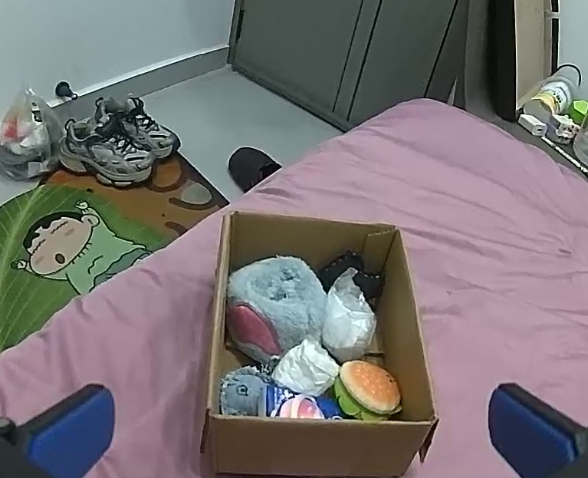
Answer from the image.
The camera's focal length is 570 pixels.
Operator: Distance between the burger toy located at (370, 387) and the brown cardboard box located at (234, 444) please
(Unit: cm)
Robot: 11.9 centimeters
Operator: Is pixel (119, 149) nearer the camera than the pink bedsheet located at (579, 295), or is it the reverse?
Robot: the pink bedsheet located at (579, 295)
Operator: Say the depth of the small grey plush located at (244, 392). (Unit: cm)
Robot: 43.3 centimeters
Operator: Would the brown cardboard box located at (234, 444) be more than 10 centimeters from the camera in this shot? Return a boolean.
Robot: true
Operator: What's the z-distance of the pink ear located at (254, 331) from the camera (cm)?
Robot: 45.7 centimeters
Operator: What is the distance between the camera and the burger toy located at (370, 387) (cm)?
Robot: 43.0 centimeters
Operator: How far is pixel (69, 29) from me, looking through this camera (cm)?
Robot: 132.6 centimeters
Operator: the depth at the leaf rug located at (35, 271) (cm)?
Robot: 108.3 centimeters
